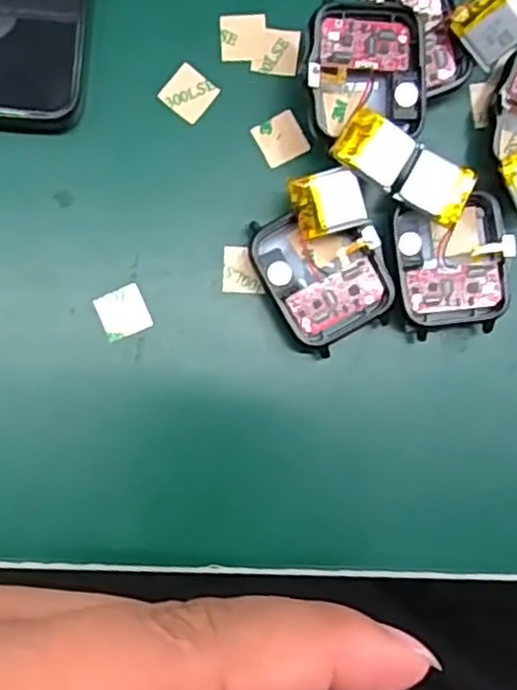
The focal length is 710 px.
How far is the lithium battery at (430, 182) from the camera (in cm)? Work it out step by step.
Opposite edges: (406, 171), (466, 203)
Physical size ≈ 2.2 cm
Apparent size = √((466 - 406)² + (203 - 171)²) = 68 px
Distance = focal length · physical size / apparent size = 710 · 2.2 / 68 = 23.0 cm
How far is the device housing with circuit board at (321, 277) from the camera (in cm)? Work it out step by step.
Opposite edges: (259, 281), (393, 282)
Physical size ≈ 4.4 cm
Apparent size = √((393 - 259)² + (282 - 281)²) = 134 px
Distance = focal length · physical size / apparent size = 710 · 4.4 / 134 = 23.3 cm
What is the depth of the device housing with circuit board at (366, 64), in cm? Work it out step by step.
Opposite edges: (331, 1), (331, 142)
Physical size ≈ 4.5 cm
Apparent size = 142 - 1 = 141 px
Distance = focal length · physical size / apparent size = 710 · 4.5 / 141 = 22.7 cm
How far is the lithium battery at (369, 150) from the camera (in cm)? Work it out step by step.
Opposite edges: (343, 127), (405, 167)
Physical size ≈ 2.2 cm
Apparent size = √((405 - 343)² + (167 - 127)²) = 74 px
Distance = focal length · physical size / apparent size = 710 · 2.2 / 74 = 21.1 cm
